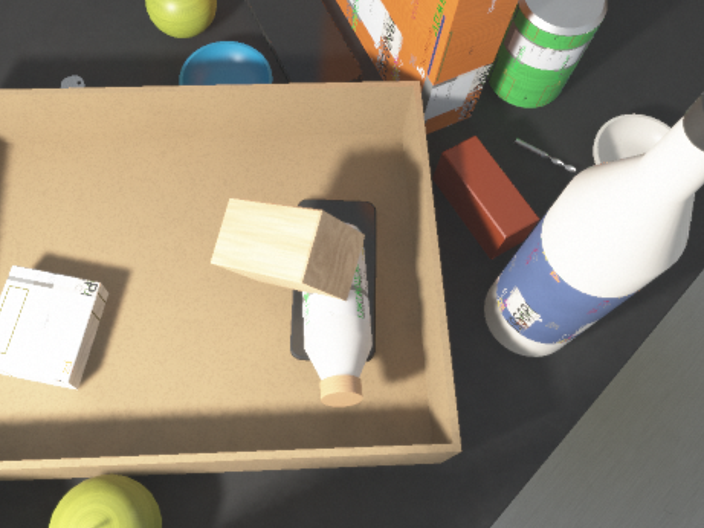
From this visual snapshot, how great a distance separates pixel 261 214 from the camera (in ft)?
1.643

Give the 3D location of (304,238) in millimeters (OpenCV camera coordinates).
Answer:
(-32, -17, 477)

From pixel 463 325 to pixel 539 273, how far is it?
0.133m

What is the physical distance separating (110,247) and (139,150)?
97 millimetres

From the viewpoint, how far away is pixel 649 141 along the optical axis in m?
0.670

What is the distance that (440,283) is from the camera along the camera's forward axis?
53.0cm

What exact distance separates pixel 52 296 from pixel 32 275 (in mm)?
25

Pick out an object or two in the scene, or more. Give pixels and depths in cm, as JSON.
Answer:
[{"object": "block", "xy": [484, 197], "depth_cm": 59.0}, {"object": "bottle", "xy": [617, 226], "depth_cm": 40.1}, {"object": "phone", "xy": [301, 31], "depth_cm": 68.8}]

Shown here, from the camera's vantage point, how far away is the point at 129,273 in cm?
59.0

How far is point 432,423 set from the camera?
0.554 meters

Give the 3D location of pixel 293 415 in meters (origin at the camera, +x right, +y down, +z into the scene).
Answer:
(-0.046, 0.120, 0.558)

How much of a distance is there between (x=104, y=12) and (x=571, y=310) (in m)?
0.521

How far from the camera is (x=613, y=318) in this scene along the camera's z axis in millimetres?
611

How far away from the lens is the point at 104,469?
1.591ft

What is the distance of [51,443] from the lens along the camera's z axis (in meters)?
0.535
